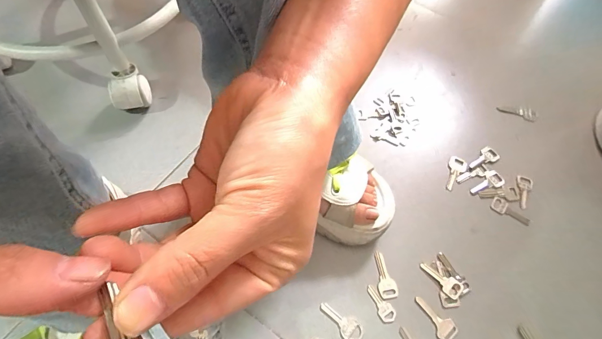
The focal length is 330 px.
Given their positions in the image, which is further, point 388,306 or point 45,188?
point 388,306

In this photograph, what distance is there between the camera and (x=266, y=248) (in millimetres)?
129

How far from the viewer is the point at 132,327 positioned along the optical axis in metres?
0.10

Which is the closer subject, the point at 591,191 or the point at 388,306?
the point at 388,306

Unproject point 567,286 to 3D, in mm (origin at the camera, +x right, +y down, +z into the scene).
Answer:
(305, 134, 382)

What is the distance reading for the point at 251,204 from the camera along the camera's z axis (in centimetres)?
11.2

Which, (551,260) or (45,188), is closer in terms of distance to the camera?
(45,188)

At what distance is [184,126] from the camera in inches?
18.38

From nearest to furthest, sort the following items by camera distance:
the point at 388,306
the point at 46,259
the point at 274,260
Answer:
the point at 46,259
the point at 274,260
the point at 388,306

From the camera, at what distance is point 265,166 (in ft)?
0.38

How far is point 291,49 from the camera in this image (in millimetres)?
140

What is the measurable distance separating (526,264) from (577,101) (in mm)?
310

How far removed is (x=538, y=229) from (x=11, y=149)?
525 mm

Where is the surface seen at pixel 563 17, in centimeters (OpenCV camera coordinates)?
(80.1, -46.3, 102.1)

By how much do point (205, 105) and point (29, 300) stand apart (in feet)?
1.37

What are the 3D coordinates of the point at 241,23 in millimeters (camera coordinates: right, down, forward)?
(-39, -95, 217)

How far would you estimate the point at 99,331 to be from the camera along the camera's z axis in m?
0.10

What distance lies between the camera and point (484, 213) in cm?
42.9

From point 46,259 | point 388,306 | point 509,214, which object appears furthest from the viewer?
point 509,214

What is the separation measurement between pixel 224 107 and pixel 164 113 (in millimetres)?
375

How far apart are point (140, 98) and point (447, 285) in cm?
45.2

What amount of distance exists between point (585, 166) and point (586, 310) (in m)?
0.22

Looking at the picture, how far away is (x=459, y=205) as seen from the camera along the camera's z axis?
1.409 feet
